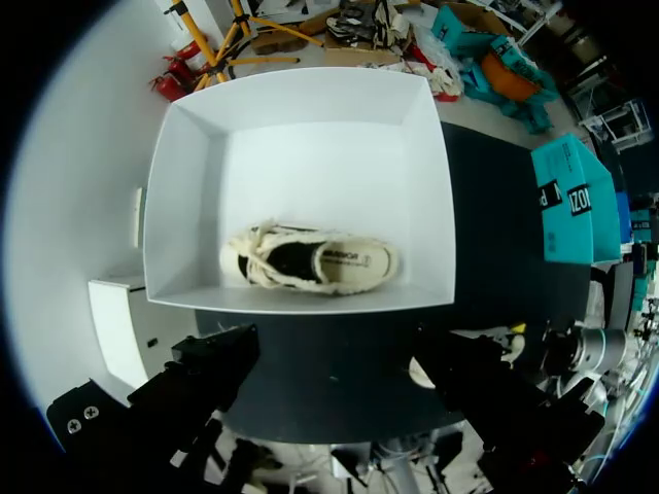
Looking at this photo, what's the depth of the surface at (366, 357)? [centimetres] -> 34.5 cm.
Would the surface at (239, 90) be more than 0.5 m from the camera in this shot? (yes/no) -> No.
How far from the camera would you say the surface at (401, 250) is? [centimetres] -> 34.4 cm.
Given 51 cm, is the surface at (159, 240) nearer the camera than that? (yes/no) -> Yes.
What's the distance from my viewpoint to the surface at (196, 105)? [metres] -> 0.230 m.
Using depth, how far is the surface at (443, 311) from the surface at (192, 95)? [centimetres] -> 54.5 cm.
